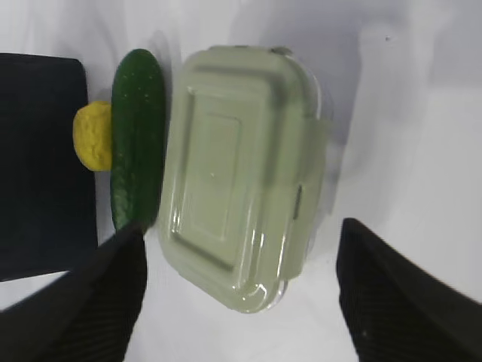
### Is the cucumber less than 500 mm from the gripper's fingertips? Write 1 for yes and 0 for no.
1

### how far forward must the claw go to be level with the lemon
233 mm

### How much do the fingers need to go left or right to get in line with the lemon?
Left 133 mm

